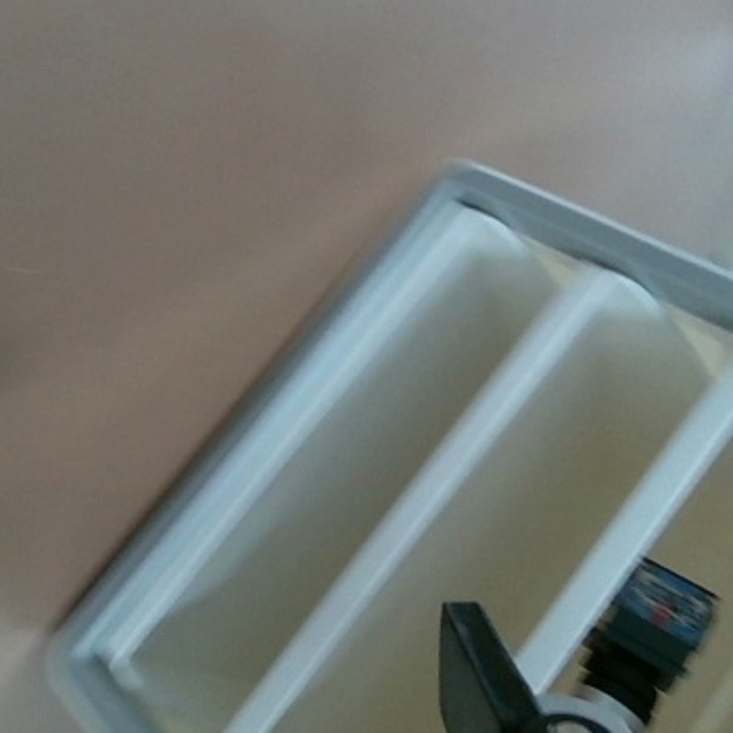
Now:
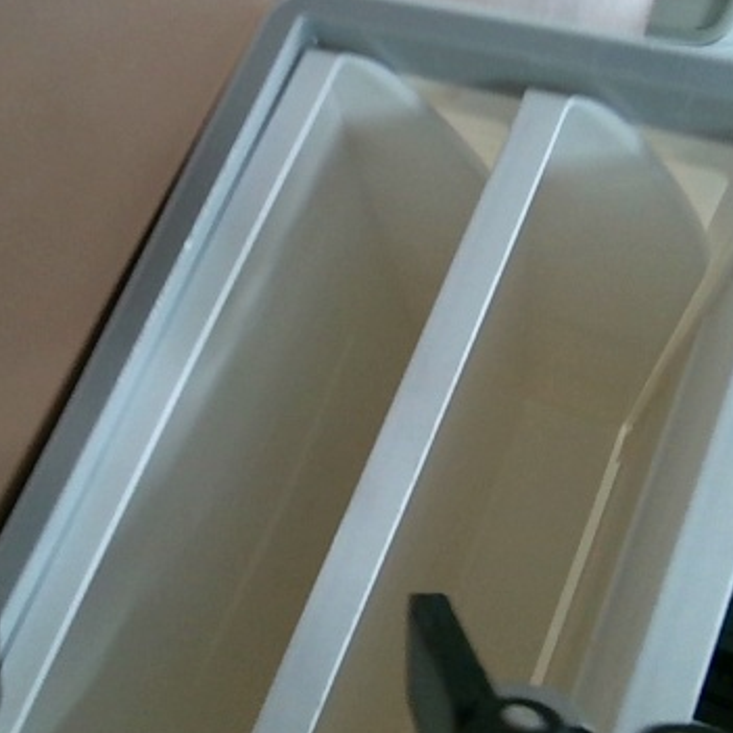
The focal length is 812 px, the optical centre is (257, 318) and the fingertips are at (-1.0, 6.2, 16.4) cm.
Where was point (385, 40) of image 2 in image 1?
[510, 209]
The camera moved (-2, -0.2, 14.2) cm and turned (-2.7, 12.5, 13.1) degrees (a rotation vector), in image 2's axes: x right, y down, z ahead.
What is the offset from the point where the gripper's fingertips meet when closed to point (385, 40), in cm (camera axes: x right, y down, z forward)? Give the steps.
Match in image 1: (510, 209)
Lens distortion: small
Corrected for the turn = (510, 209) rotated by (2.7, -12.5, -13.1) degrees = (294, 142)
Disparity in y = 142 − 40 = 102 px
Pixels from centre = 142 − 318 = -176 px
Depth = (focal length × move down − pixels from centre × move ahead) / disparity = (812 × (-0.2) − (-176) × 14.2) / 102 = (-162.4 − (-2499.2)) / 102 = 2336.8 / 102 = 22.9 cm
Right of the camera = (x − centre x) × depth / focal length = (385 − 257) × 22.9 / 812 = 3.6 cm
Down from the camera = (y − centre y) × depth / focal length = (40 − 318) × 22.9 / 812 = -7.8 cm
Offset = (right, down, depth) − fingertips = (3.6, -7.8, 22.9) − (-1.0, 6.2, 16.4) = (4.6, -14.0, 6.5) cm
Between the fingers? no
